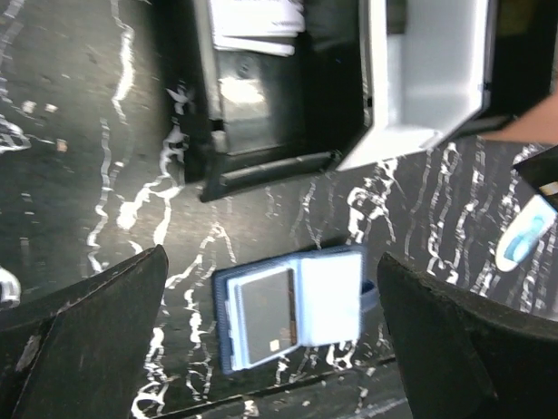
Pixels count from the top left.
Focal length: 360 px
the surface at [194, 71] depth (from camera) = 23.4 cm
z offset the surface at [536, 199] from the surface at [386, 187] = 15.3 cm
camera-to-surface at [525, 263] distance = 57.0 cm
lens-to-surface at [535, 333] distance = 6.4 cm
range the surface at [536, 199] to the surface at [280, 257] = 44.0 cm
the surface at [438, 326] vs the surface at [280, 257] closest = the surface at [438, 326]
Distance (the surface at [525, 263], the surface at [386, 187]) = 35.7 cm
